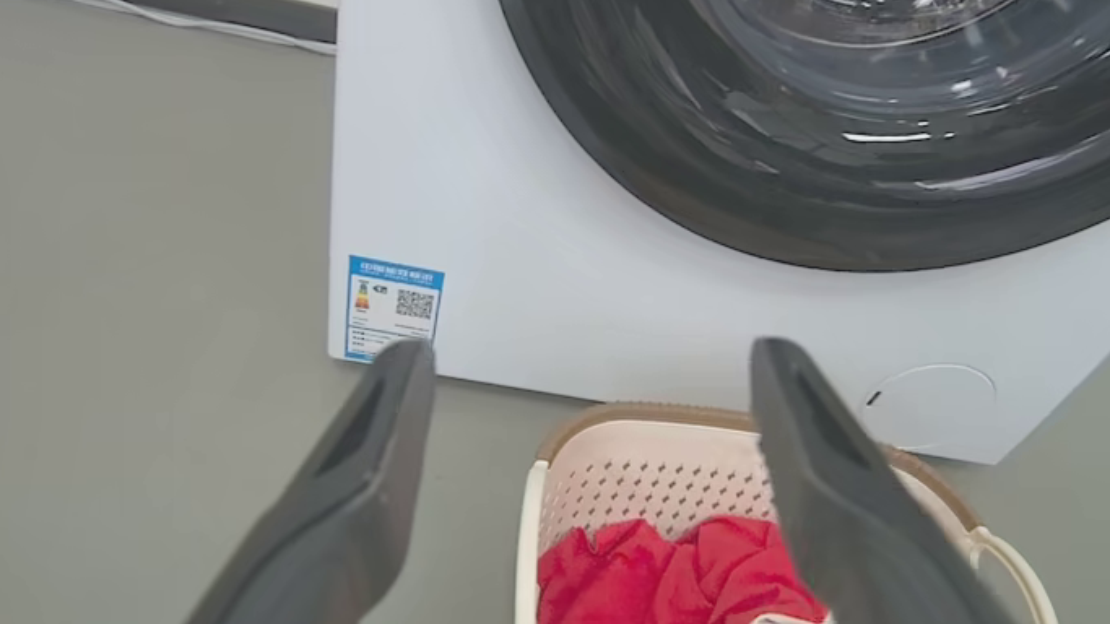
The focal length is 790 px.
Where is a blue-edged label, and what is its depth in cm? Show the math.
Location: (392, 291)
Edge pixels: (346, 308), (438, 315)
Size in pixels = √((438 − 346)² + (315 − 308)²) = 92 px
Physical size ≈ 6.7 cm
Distance from the camera = focal length × physical size / size in pixels = 790 × 6.7 / 92 = 57.5 cm
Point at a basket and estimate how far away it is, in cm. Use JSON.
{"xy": [652, 462], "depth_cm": 50.0}
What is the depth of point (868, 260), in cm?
50.5
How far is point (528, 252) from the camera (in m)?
0.536
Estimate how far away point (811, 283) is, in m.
0.551
